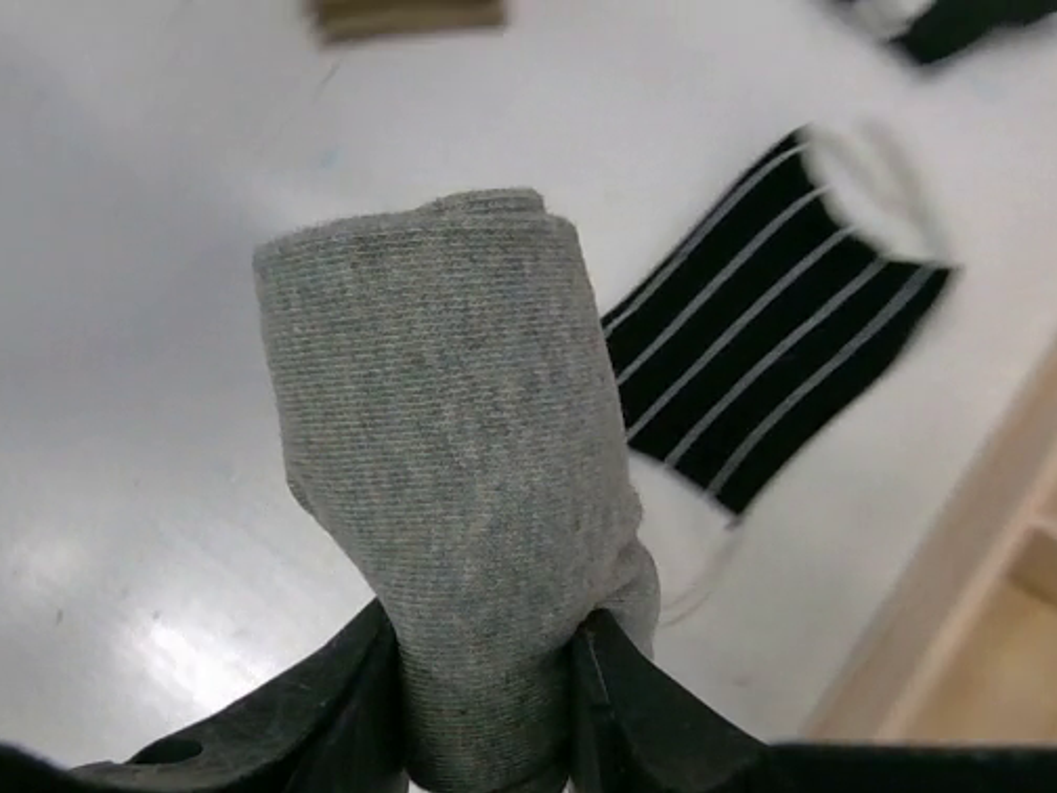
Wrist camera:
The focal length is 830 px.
Operator: If a robot correctly reported which side of the striped sock at [766, 315] the rolled grey sock at [451, 420] is on, what did it report, right or left?
Robot: Left
Operator: In the horizontal range covered by the rolled grey sock at [451, 420] and the striped sock at [766, 315], is the rolled grey sock at [451, 420] at the left or right end?
Robot: Left
Operator: The wooden tray at [976, 546] would linger in the frame longest under a pan in which direction, right or left?
Robot: Right
